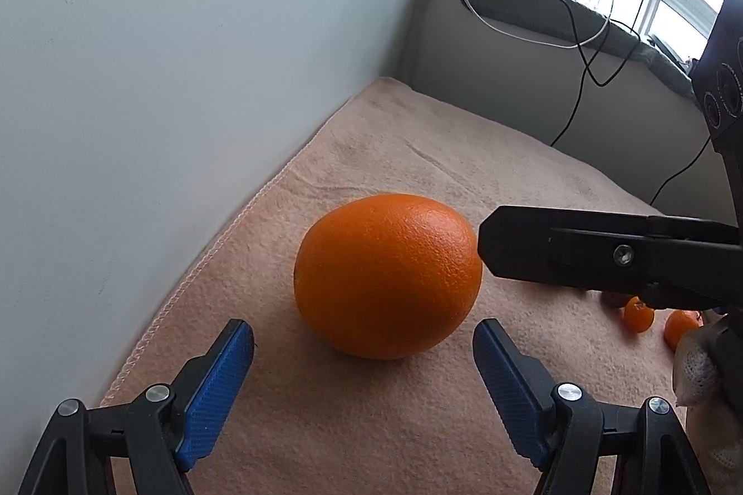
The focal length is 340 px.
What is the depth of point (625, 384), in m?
0.142
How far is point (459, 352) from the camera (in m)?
0.146
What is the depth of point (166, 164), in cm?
10.0
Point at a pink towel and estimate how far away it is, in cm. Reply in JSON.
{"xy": [349, 470], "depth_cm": 9.9}
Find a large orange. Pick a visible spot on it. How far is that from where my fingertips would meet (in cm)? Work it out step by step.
Where the fingertips would meet: at (362, 320), depth ≈ 13.1 cm
Large orange: at (387, 275), depth ≈ 10.7 cm
Ahead = object depth − fingertip depth = 10.7 − 13.1 = -2.4 cm
Right of the fingertips ≈ 0.8 cm
Down from the fingertips ≈ -2.1 cm
Straight-line distance = √(ahead² + right² + down²) = √((-2.4)² + 0.8² + (-2.1)²) = 3.3 cm
